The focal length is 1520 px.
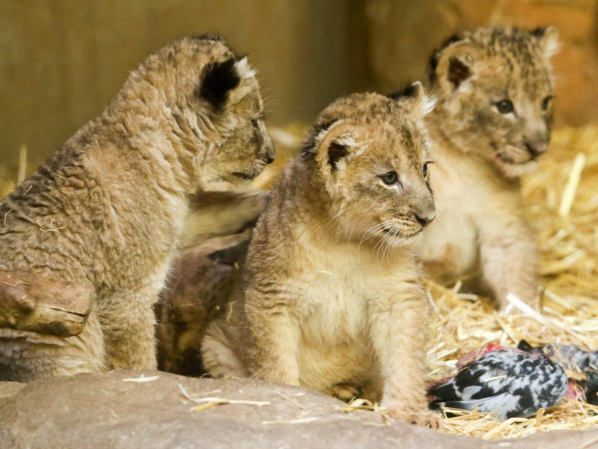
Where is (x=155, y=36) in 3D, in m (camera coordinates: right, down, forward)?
(-1.63, -2.12, 17.25)

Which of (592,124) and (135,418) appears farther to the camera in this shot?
(592,124)

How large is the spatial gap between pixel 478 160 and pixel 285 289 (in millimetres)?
4447

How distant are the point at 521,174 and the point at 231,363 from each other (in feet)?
13.4

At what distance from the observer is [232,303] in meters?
9.62

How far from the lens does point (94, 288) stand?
8359 millimetres

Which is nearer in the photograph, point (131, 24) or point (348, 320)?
point (348, 320)

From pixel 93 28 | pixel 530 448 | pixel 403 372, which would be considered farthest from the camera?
pixel 93 28

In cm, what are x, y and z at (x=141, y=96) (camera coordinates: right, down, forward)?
(-94, -76, 904)

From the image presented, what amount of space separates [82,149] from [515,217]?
16.2 feet

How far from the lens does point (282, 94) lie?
20547 mm

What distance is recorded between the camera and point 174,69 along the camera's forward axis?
29.7 feet

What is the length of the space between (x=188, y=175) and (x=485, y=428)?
2.38 m

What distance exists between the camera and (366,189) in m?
8.14

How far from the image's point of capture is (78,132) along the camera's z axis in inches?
366

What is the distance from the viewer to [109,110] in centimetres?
916

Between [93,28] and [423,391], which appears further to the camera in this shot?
[93,28]

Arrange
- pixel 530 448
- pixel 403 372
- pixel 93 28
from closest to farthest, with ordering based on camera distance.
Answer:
pixel 530 448, pixel 403 372, pixel 93 28

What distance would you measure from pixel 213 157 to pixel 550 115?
445cm

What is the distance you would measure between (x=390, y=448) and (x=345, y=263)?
2.27 meters

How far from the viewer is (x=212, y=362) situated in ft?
31.3

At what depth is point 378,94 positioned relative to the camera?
886 cm

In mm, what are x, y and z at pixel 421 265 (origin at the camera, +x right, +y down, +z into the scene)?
(778, 258, 9680)
